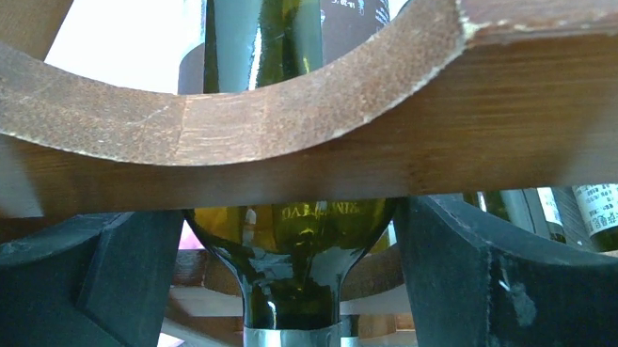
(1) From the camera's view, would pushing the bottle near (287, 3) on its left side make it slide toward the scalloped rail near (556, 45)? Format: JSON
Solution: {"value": "yes"}
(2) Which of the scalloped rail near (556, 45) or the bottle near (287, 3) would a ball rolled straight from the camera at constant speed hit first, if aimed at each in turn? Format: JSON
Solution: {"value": "the scalloped rail"}
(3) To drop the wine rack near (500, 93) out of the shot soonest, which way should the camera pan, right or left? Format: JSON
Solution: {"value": "left"}
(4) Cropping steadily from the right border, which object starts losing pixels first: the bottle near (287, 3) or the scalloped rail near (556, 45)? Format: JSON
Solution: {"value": "the scalloped rail"}
